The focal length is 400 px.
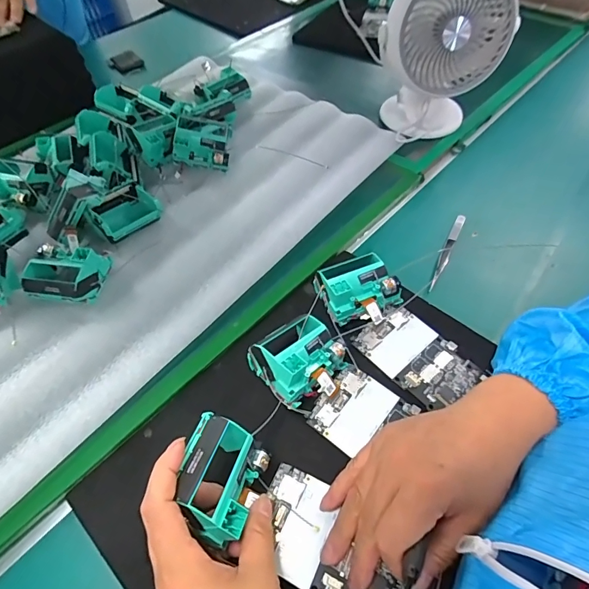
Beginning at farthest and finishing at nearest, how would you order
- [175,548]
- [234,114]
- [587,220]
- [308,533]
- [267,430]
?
[587,220] > [234,114] > [267,430] > [308,533] > [175,548]

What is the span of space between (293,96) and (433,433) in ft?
1.781

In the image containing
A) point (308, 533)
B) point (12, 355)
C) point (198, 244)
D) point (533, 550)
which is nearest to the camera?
point (533, 550)

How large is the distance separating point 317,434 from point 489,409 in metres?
0.131

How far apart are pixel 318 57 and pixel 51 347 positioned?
684 millimetres

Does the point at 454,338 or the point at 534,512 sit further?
the point at 454,338

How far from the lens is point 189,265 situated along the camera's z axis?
43.3 cm

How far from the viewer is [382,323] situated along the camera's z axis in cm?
38.8

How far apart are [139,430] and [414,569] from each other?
0.756 ft

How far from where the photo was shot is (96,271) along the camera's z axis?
40.5cm

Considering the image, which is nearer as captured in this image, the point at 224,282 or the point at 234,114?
the point at 224,282

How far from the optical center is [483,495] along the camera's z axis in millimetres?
247

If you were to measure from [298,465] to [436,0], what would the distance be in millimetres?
497

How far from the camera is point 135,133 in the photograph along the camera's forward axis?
1.642ft

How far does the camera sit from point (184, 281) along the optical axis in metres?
0.420

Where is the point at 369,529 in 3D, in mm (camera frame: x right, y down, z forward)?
(47, 149, 256)

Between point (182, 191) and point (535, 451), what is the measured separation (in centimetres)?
45.0

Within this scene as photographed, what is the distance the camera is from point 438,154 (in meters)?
0.570

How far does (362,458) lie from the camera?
290 mm

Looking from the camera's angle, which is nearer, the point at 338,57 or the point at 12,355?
the point at 12,355

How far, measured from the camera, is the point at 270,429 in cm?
32.6

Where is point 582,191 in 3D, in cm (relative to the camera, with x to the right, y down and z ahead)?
(61.9, -22.1, 86.9)

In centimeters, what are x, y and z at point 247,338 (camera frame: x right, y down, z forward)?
(-4.4, 4.2, 38.5)
